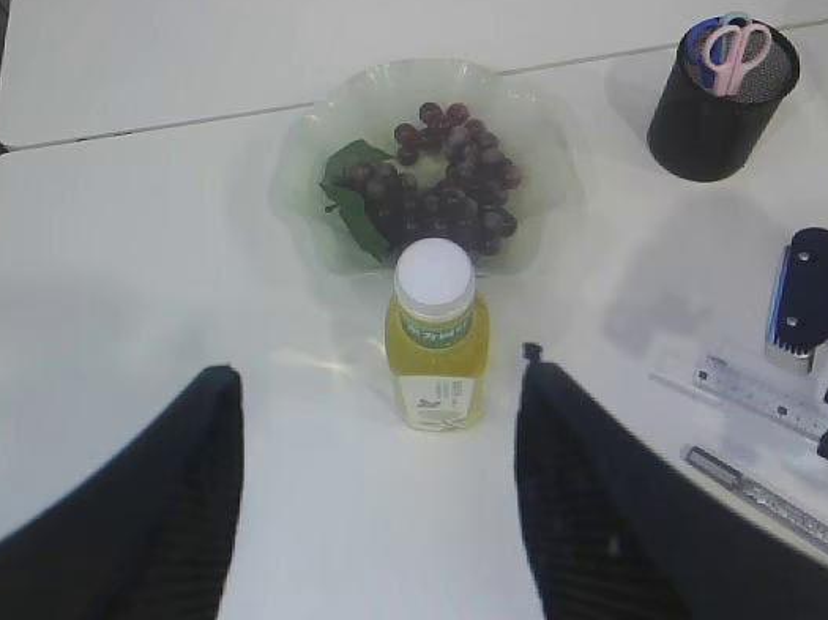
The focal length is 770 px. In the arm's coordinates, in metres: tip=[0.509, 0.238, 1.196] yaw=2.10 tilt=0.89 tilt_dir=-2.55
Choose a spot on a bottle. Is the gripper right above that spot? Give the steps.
Bottle: at (436, 321)
Where the gripper would land: (420, 609)
Offset right in the image ≈ 0.014 m
Offset up in the image ≈ 0.119 m
Image right, in the arm's axes = (cos(yaw), sin(yaw)) = (cos(2.10), sin(2.10)) = (-0.505, 0.863)
Image up, in the arm's axes = (-sin(yaw), cos(yaw)) = (-0.863, -0.505)
Move = offset right × image right + offset up × image up = 0.014 × (-0.505, 0.863) + 0.119 × (-0.863, -0.505) = (-0.110, -0.048) m
New position = tip + move = (0.509, 0.238) + (-0.110, -0.048) = (0.399, 0.190) m
Distance to move = √((-0.110)² + (-0.048)²) = 0.120 m
Lined up (within 0.02 m)? 0.120 ≥ 0.02, so no
